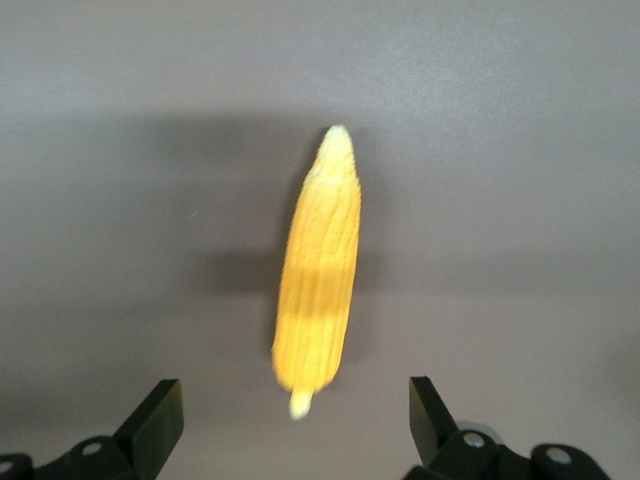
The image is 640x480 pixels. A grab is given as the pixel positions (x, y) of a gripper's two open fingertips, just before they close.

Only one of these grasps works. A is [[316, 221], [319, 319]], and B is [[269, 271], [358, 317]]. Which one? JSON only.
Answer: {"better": "B", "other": "too_narrow"}

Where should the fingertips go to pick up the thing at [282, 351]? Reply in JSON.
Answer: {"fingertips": [[267, 273], [366, 286]]}

